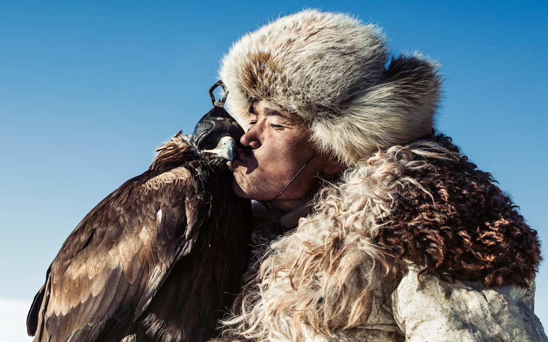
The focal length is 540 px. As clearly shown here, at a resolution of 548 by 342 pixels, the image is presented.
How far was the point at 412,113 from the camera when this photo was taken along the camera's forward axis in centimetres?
268

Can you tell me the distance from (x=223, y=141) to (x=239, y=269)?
0.72 metres

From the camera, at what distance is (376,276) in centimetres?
229

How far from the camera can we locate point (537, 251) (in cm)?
250

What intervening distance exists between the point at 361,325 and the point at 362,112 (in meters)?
1.02

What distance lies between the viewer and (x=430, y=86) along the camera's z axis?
2.75 m

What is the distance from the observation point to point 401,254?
90.4 inches

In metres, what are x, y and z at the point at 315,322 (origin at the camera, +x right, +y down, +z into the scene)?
(0.18, 0.66, 2.33)

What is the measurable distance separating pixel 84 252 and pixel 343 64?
5.95 ft

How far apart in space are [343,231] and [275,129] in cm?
81

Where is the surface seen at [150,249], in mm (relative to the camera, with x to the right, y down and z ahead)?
(-649, 415, 2844)

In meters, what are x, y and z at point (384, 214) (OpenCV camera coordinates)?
(0.48, 0.19, 2.34)

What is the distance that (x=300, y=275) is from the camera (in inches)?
95.8

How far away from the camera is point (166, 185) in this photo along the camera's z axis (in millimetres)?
2953

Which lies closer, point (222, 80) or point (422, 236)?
point (422, 236)

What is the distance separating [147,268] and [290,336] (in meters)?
0.86

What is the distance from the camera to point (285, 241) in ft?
8.82

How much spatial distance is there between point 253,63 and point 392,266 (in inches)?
51.0

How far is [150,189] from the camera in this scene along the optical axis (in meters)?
3.00

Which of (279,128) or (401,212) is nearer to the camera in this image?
(401,212)

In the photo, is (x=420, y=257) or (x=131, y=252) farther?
(x=131, y=252)
